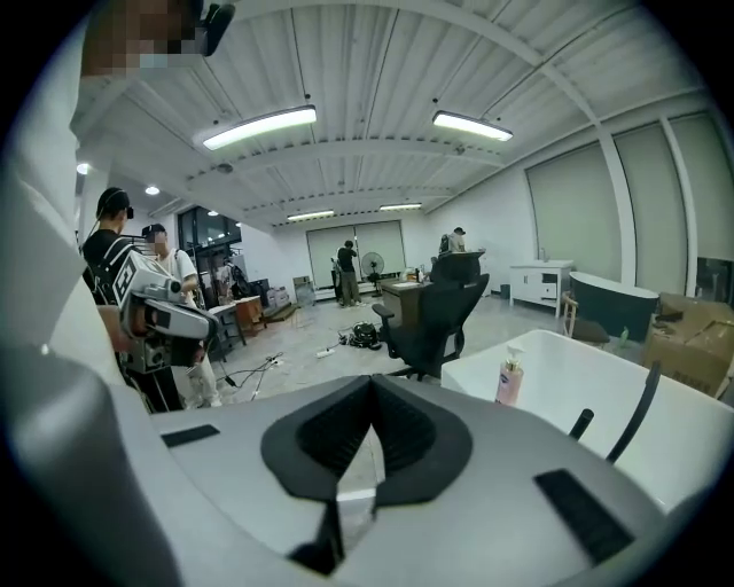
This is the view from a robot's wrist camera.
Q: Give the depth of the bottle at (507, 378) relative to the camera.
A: About 35.3 cm from the camera.
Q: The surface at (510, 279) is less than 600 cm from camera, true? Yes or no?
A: Yes
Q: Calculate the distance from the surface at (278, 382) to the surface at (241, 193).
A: roughly 350.7 cm
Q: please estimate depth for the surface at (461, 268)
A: 77.8 cm or so.
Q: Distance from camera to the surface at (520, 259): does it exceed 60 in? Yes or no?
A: Yes
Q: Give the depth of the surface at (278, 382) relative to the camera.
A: Somewhere near 162.2 cm.
